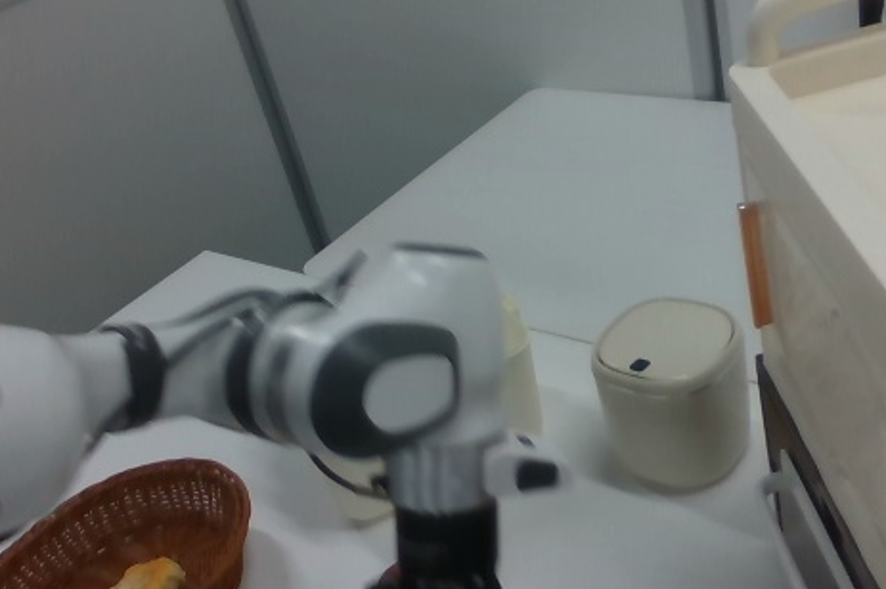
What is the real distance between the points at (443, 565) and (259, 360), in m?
0.196
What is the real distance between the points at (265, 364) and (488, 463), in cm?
16.9
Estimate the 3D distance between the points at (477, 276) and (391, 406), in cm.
11.5
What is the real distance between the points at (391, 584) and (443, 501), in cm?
11.8
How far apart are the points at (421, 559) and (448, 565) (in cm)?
1.9
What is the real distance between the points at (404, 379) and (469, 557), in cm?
16.0
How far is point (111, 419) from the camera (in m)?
0.698
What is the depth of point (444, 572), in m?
0.793
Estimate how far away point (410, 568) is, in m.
0.802
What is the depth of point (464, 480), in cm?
77.7
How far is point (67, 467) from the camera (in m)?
0.558
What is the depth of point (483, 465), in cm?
78.4
